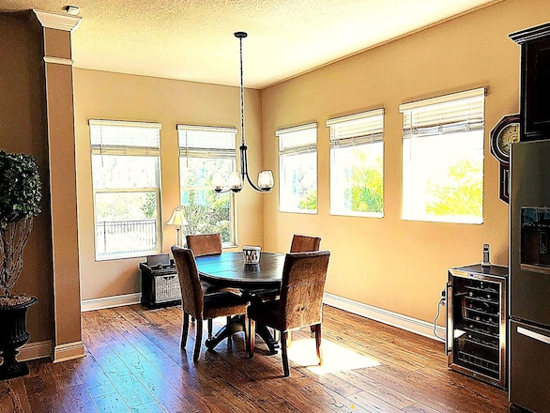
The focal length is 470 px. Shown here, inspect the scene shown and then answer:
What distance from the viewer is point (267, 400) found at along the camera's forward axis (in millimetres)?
3136

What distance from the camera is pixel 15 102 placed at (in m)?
3.85

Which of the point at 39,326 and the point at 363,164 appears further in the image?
the point at 363,164

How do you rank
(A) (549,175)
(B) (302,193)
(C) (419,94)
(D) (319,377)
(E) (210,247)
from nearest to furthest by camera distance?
1. (A) (549,175)
2. (D) (319,377)
3. (C) (419,94)
4. (E) (210,247)
5. (B) (302,193)

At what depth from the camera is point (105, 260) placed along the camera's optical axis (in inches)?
223

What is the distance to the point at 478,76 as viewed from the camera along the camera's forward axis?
3866 mm

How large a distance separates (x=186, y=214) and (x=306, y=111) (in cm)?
210

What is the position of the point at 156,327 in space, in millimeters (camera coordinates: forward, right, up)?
(4831, -1230, -1250)

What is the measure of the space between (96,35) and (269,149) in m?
2.97

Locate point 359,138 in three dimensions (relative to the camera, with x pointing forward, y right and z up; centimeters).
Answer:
(510, 92, 74)

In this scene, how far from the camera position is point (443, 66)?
4146 mm

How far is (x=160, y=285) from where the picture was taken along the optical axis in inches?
217

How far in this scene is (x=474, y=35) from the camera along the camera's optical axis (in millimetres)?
3882

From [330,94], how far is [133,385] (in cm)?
374

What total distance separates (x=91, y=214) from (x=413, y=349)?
3.88m

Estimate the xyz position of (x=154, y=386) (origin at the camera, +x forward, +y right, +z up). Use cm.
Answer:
(337, -87, -130)

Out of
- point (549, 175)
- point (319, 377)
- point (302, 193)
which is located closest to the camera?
point (549, 175)

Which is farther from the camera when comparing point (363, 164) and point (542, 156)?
point (363, 164)

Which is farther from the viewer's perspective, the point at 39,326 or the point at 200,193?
the point at 200,193

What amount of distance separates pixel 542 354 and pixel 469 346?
807 mm

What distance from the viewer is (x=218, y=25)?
162 inches

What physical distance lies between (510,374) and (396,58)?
3.02 m

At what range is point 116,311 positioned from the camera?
18.1ft
